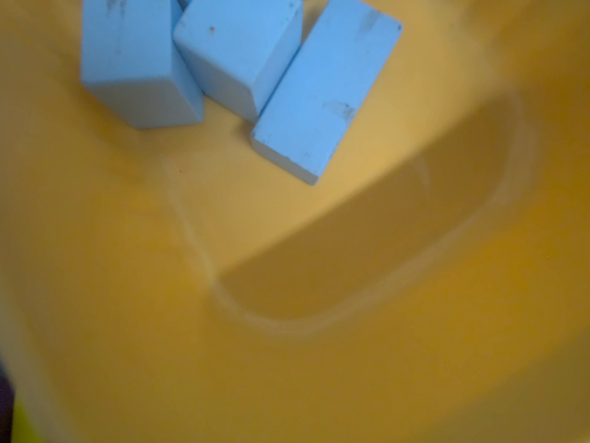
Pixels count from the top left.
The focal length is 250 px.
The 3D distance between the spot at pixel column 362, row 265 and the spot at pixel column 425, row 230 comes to 1.1 in.
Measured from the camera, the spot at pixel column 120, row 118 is 3.6 in away.
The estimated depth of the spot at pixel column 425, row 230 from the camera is 4.0 in.
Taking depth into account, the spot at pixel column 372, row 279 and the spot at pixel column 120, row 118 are 4.5 in apart.
